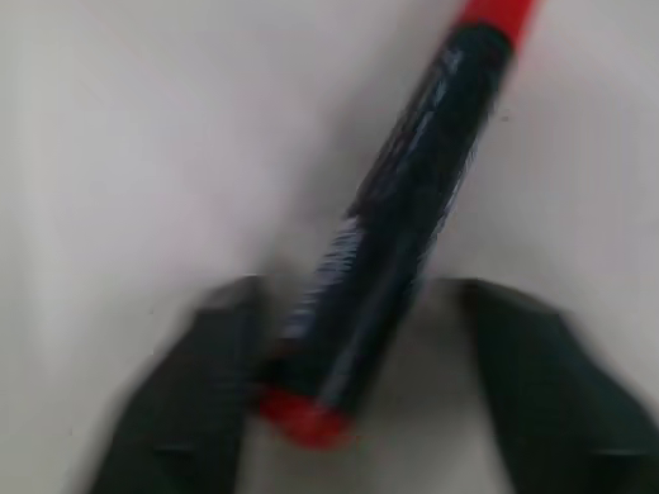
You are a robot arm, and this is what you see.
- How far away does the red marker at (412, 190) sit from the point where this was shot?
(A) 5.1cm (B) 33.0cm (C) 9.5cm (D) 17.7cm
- (C) 9.5cm
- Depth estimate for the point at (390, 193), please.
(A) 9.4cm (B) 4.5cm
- (A) 9.4cm
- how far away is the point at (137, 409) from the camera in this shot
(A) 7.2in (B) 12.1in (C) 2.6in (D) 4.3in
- (C) 2.6in
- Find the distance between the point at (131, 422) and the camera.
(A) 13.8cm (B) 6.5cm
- (B) 6.5cm
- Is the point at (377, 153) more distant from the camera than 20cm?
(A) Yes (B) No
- (B) No
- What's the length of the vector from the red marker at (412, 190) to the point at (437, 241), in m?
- 0.012m.
